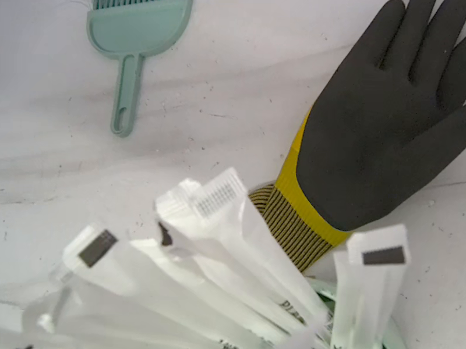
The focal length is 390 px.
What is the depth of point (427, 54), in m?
0.29
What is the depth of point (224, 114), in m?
0.35
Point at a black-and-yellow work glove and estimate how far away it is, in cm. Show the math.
Location: (389, 124)
Edge pixels: (332, 77), (433, 178)
Apparent span = √((433 − 332)² + (178 − 77)²) = 143 px
Real span ≈ 10.7 cm
Distance from the camera = focal length × real span ÷ apparent span = 390 × 10.7 ÷ 143 = 29.2 cm
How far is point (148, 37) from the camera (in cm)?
39.3
